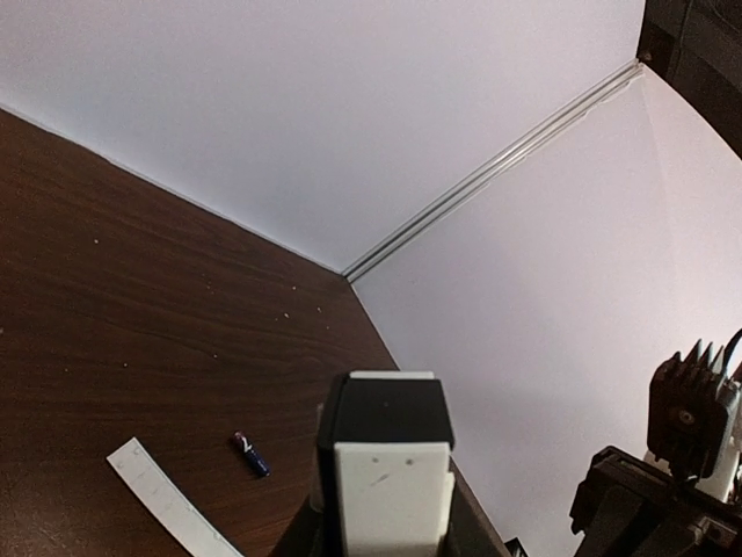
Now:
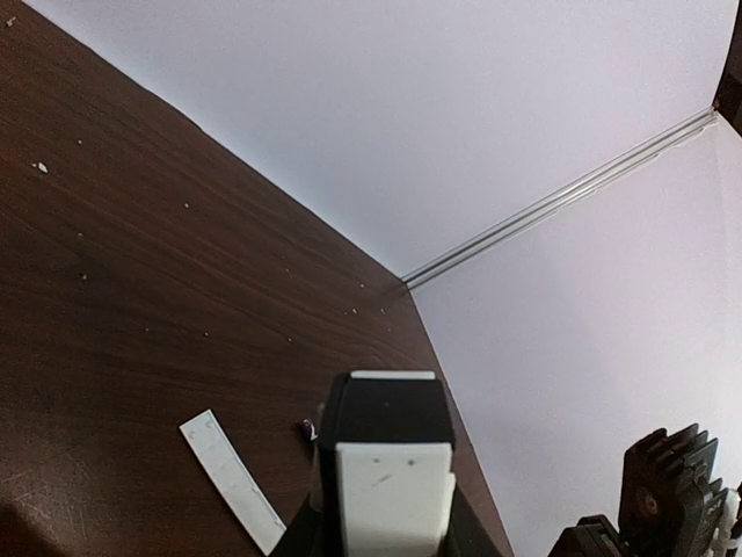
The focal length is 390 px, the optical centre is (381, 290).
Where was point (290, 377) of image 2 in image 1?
[218, 393]
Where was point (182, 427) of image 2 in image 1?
[109, 458]
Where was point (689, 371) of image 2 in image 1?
[645, 324]
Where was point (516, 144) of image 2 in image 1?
[433, 122]
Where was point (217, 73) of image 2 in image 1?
[115, 103]
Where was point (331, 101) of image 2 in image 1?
[232, 110]
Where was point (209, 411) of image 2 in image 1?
[134, 439]
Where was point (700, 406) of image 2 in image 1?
[662, 356]
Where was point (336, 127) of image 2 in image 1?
[243, 135]
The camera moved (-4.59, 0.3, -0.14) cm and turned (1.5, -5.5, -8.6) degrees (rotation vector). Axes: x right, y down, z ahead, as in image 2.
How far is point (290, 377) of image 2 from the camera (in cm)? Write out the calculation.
Match in image 1: (218, 393)
Lens distortion: too large to triangulate
Depth by eye ≈ 32.8 cm
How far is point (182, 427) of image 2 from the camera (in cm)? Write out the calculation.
Match in image 1: (109, 458)
Lens distortion: too large to triangulate
Depth by eye ≈ 19.9 cm
